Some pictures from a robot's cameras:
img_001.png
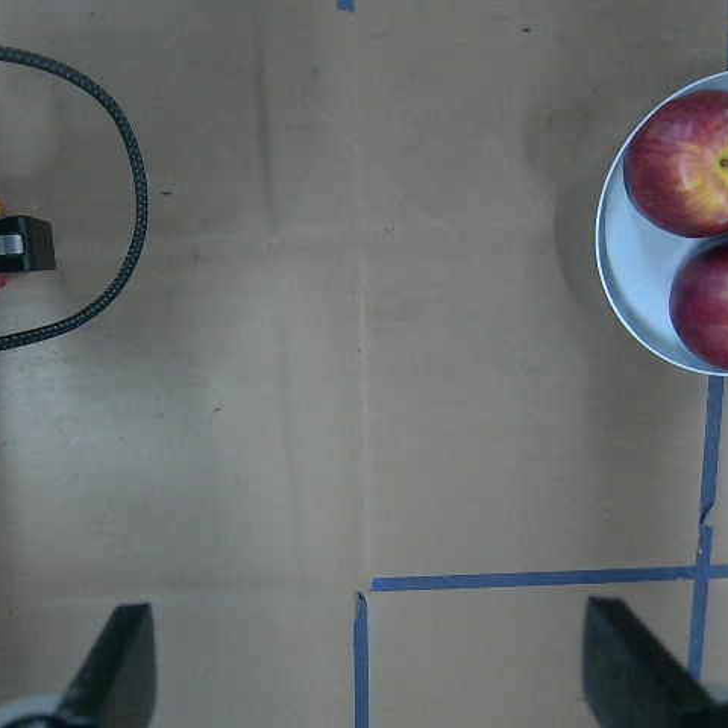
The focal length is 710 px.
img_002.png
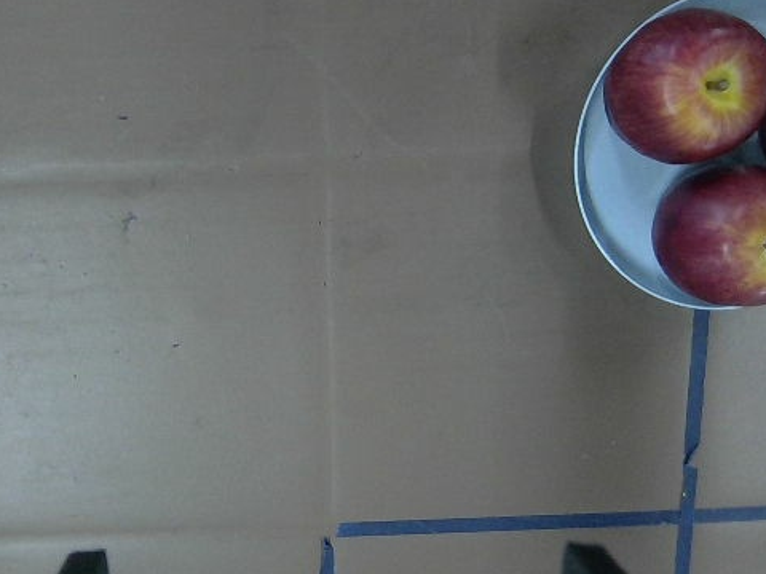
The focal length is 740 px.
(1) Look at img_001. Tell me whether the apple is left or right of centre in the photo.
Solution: Right
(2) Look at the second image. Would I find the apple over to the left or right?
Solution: Right
